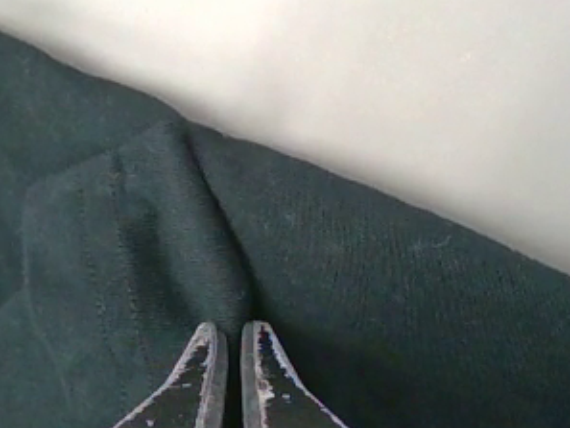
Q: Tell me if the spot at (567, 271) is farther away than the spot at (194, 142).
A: Nope.
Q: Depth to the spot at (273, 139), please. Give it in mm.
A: The camera is 160 mm from the spot at (273, 139).
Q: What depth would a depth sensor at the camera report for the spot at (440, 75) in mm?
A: It's about 147 mm away.
